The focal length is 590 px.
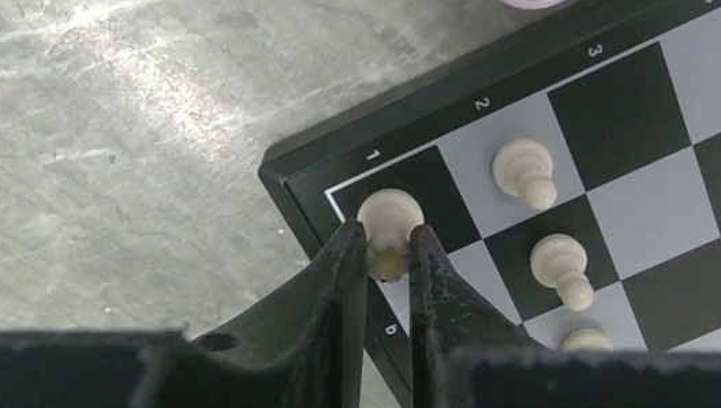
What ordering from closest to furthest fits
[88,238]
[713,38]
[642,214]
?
1. [713,38]
2. [642,214]
3. [88,238]

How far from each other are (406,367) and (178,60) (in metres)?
0.112

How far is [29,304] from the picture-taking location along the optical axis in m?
0.197

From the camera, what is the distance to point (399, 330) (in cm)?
17.8

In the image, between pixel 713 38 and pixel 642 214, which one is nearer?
pixel 713 38

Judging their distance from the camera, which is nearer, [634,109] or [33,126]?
[634,109]

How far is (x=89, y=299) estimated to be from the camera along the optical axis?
0.643 feet

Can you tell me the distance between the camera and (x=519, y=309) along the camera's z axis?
0.174 meters

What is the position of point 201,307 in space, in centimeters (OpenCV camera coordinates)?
(-5.0, 3.3, 19.6)

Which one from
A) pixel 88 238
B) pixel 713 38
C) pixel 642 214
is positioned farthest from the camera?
pixel 88 238

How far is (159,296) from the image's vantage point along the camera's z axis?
19.5 centimetres

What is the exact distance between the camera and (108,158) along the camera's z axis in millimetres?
176

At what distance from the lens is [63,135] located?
0.570ft

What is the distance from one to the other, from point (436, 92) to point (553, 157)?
3.7 cm

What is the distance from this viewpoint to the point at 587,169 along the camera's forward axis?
6.14 inches

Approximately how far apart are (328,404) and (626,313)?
0.129 meters

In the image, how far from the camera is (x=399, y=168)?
0.157 meters

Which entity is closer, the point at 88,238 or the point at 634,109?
the point at 634,109

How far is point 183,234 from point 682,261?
0.490 feet

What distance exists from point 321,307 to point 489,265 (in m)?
0.087

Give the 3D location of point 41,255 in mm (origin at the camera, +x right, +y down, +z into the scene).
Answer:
(-97, 15, 190)

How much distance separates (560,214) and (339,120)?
0.068 meters

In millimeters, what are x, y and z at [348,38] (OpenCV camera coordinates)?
(-3, -45, 160)
